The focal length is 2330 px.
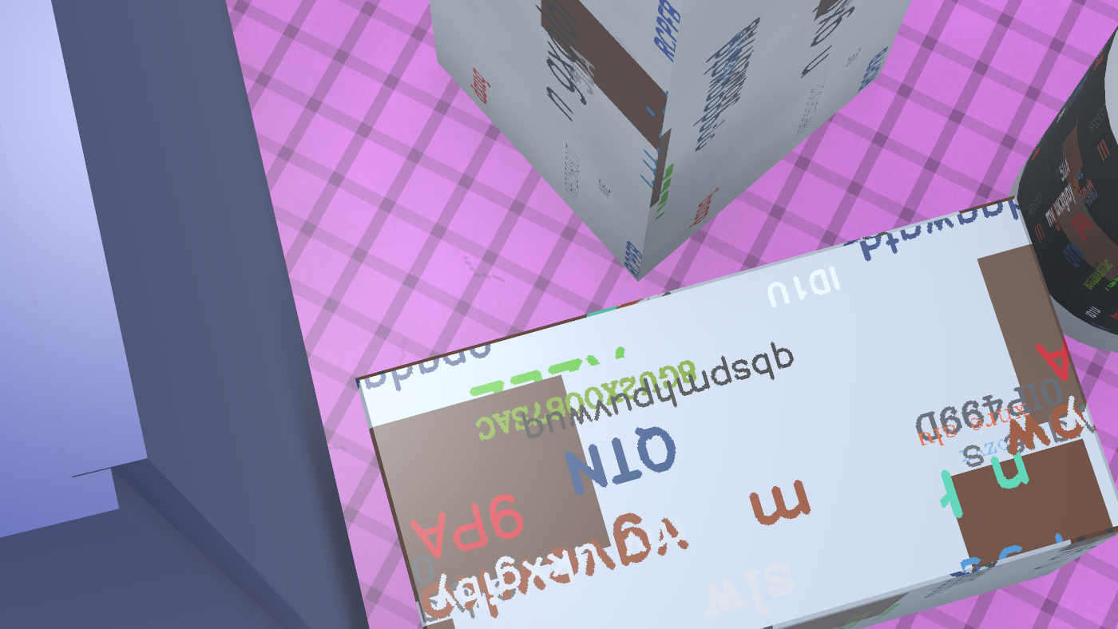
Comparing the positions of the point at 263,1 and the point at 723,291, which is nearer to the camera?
the point at 723,291

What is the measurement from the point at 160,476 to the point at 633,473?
234 mm

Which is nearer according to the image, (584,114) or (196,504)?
(196,504)

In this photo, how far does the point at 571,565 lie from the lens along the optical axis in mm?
427

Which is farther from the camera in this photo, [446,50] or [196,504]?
[446,50]

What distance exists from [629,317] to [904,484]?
2.35 inches

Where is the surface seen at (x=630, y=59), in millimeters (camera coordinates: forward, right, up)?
(393, 12, 43)

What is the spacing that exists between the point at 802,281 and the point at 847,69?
0.069 meters

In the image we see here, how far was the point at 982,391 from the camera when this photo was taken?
43.5 cm

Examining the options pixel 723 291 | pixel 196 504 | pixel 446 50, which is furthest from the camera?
pixel 446 50

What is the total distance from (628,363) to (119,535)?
0.237m

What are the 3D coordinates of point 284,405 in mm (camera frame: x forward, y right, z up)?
(391, -46, -15)

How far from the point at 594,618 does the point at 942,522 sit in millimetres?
67

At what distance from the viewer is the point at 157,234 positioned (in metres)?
0.247

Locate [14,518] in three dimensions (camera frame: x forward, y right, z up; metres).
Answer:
(0.193, -0.045, -0.017)

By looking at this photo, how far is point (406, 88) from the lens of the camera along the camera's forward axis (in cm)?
52.5

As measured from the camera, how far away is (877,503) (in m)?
0.430

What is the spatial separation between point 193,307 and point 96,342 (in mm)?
72

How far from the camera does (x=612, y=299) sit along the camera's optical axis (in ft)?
1.685

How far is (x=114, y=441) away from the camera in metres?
0.194

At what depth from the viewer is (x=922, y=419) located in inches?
17.08

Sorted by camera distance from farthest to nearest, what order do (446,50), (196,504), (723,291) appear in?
1. (446,50)
2. (723,291)
3. (196,504)

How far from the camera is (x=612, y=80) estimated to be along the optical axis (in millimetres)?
412
